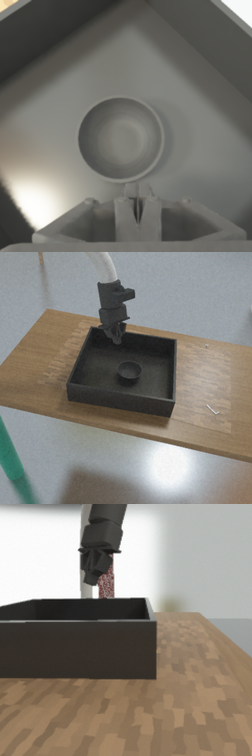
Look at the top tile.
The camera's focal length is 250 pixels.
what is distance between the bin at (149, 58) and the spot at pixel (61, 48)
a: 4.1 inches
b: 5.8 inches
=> a
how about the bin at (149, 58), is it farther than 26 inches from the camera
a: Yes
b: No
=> b
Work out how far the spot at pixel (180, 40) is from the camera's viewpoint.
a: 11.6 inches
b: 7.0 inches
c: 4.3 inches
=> a
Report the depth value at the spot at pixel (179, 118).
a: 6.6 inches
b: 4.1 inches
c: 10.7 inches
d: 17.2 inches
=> c
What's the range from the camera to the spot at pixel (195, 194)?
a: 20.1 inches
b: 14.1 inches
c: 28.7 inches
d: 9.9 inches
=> d
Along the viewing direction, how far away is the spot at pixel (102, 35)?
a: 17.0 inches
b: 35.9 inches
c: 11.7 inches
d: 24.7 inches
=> c
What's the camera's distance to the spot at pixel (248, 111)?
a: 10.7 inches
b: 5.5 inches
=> a
